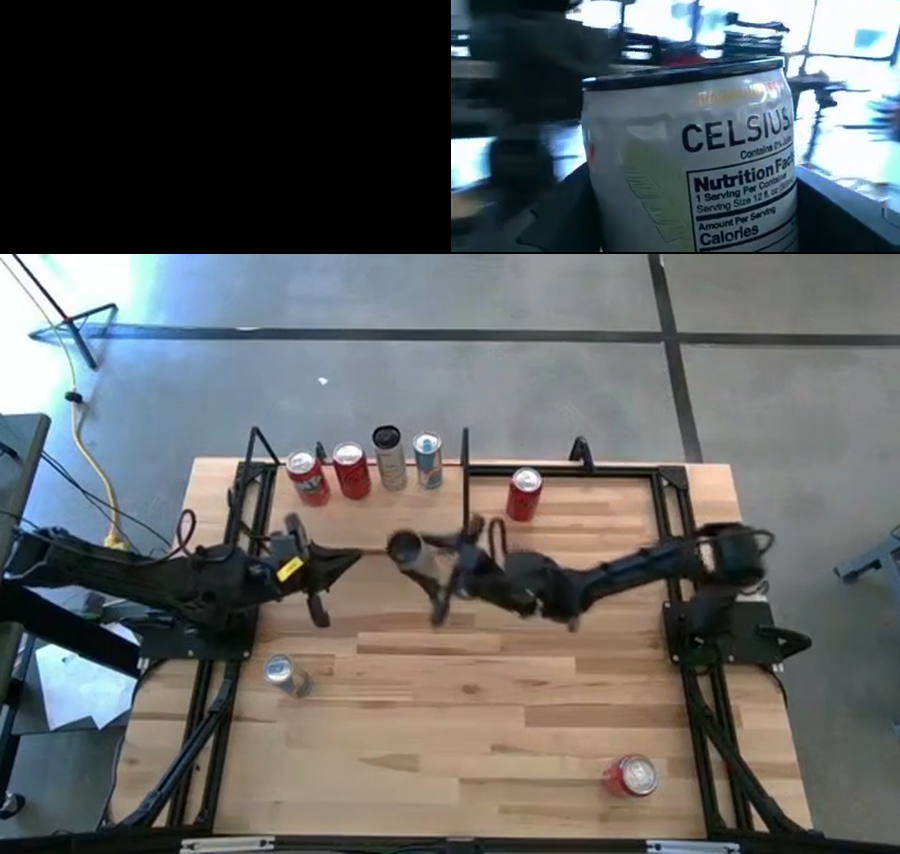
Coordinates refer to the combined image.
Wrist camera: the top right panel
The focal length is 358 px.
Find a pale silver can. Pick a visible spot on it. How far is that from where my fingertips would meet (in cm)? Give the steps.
Where the fingertips would meet: pixel (703, 178), depth ≈ 10.9 cm
Pale silver can: pixel (694, 194), depth ≈ 7.3 cm
Ahead = object depth - fingertip depth = 7.3 - 10.9 = -3.6 cm
Right of the fingertips ≈ -0.5 cm
Down from the fingertips ≈ -0.3 cm
Total distance = sqrt(ahead^2 + right^2 + down^2) = sqrt((-3.6)^2 + (-0.5)^2 + (-0.3)^2) = 3.6 cm
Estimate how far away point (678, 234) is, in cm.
7.5
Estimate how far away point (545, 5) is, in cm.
24.6
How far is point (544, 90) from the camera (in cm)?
20.4
